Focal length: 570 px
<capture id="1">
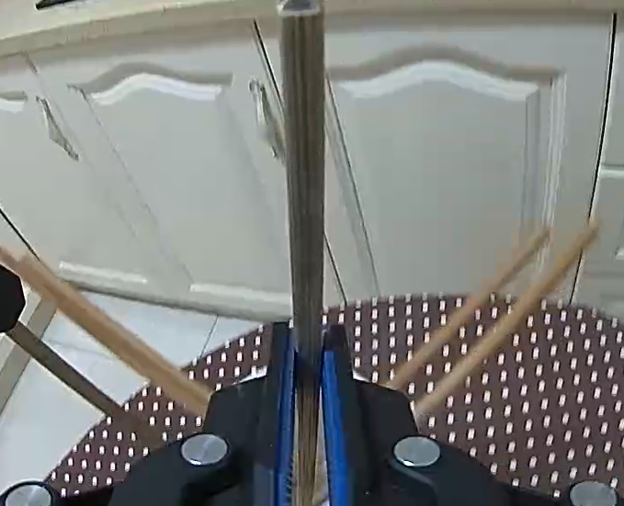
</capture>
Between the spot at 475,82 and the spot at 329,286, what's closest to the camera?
The spot at 475,82

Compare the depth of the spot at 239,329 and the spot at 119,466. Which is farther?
The spot at 239,329

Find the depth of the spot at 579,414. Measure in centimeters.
30.1 cm

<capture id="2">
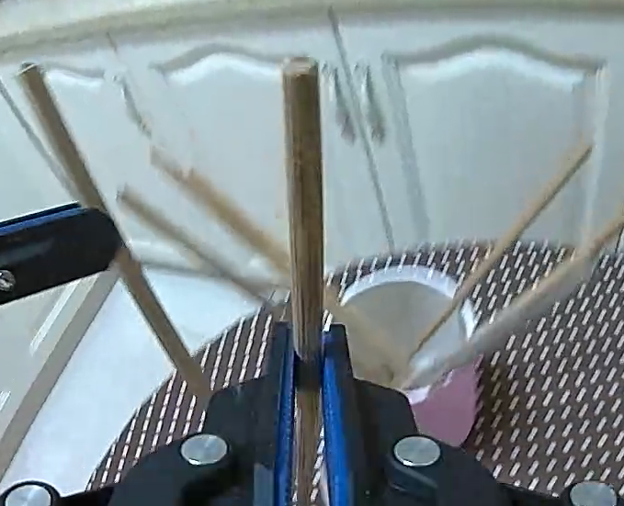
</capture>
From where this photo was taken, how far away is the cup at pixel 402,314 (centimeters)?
31.7 cm

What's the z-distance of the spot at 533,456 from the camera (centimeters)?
32.0 cm

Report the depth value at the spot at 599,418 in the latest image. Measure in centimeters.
32.1 cm

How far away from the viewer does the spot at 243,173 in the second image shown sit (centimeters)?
99.2 cm

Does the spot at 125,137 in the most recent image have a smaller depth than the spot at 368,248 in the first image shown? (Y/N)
N

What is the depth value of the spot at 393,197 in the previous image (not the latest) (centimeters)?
77.4 cm

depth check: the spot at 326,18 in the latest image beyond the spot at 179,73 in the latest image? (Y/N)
N

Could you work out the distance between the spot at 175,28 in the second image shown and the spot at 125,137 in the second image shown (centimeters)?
31.9 cm

